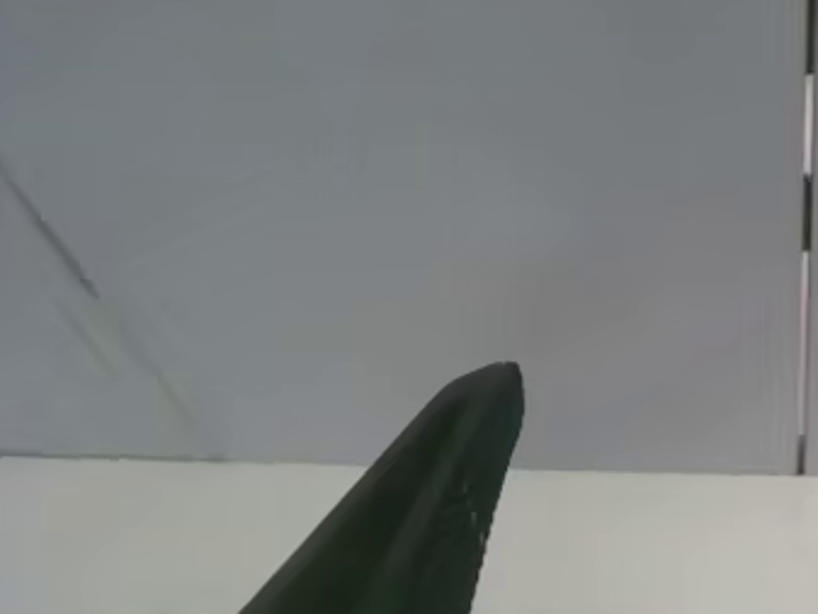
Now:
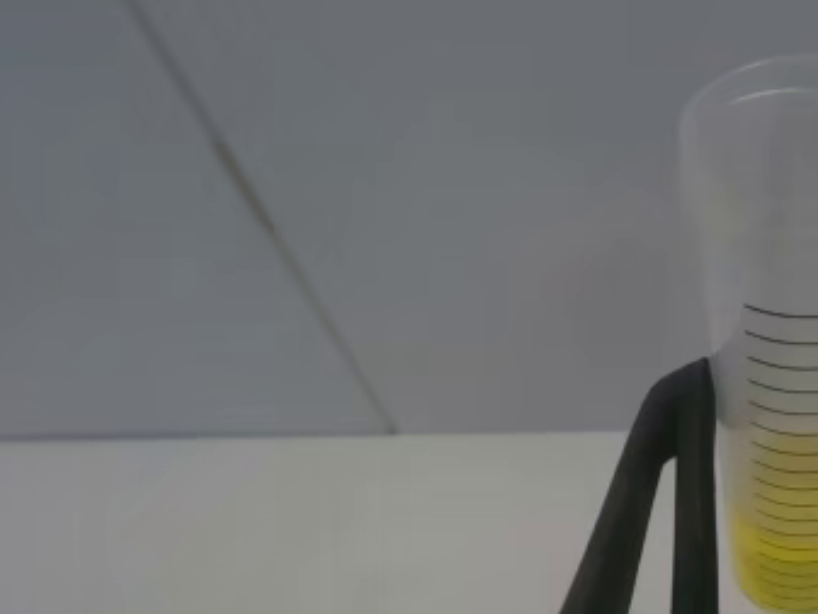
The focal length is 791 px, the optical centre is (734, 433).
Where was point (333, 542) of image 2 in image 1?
[125, 562]
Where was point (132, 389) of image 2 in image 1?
out of view
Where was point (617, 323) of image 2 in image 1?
[380, 381]
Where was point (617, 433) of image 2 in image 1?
hidden
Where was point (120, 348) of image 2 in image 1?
out of view
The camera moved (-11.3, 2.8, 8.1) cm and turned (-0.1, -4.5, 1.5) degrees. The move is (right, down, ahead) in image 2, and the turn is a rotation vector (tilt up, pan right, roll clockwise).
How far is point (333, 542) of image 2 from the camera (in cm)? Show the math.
Match in image 1: (125, 562)
Lens distortion: too large to triangulate
Depth ≈ 41.5 cm
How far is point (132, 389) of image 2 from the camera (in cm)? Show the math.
Match in image 1: out of view, so can't triangulate
Depth ≈ 45.6 cm
